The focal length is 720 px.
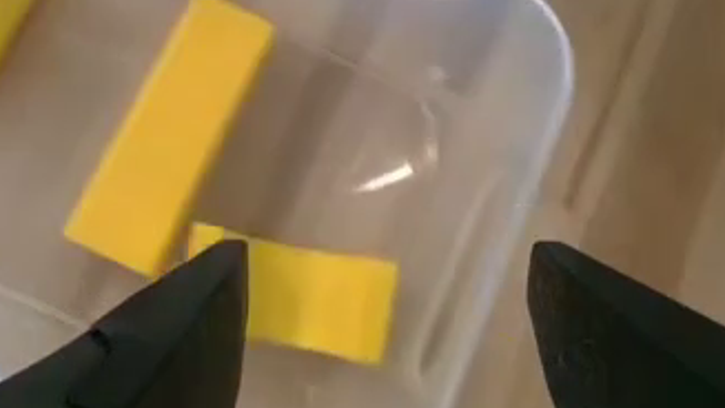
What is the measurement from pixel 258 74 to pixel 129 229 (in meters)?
0.065

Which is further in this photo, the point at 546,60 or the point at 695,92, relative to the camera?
the point at 695,92

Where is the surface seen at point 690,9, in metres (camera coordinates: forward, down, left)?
(0.272, -0.074, -0.124)

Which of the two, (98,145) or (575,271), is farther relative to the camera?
(98,145)

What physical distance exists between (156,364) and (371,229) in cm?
17.9

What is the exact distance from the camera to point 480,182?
0.252 meters

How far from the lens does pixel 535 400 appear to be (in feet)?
0.805

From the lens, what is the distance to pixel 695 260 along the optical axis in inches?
10.20

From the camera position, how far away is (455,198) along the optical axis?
250 mm

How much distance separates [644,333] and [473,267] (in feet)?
0.560

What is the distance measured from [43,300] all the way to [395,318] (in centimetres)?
11.4

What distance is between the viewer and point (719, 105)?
26.8 cm

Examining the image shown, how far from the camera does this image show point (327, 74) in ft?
0.820

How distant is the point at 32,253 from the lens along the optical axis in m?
0.229

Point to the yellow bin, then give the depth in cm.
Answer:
(511, 58), 26.0 cm

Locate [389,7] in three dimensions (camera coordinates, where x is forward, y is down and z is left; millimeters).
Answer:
(256, -71, -9)

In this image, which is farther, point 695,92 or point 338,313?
point 695,92

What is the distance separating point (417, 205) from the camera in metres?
0.248
